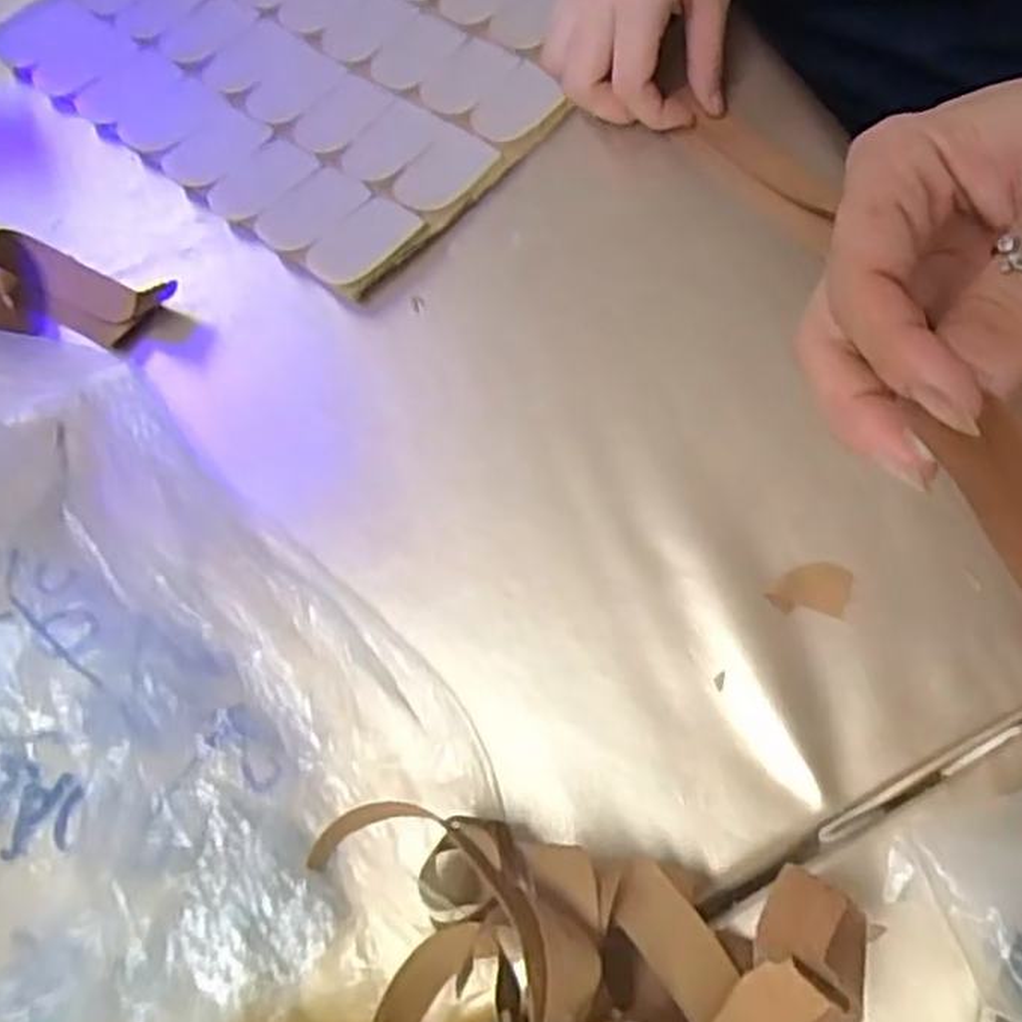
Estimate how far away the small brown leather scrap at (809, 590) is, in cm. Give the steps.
Edges: (769, 587), (852, 595)
True span ≈ 3.2 cm
Span in the image = sqrt((852 - 769)^2 + (595 - 587)^2) = 83 px
Focal length ≈ 960 px
Distance = focal length * true span / span in the image = 960 * 3.2 / 83 = 37.0 cm
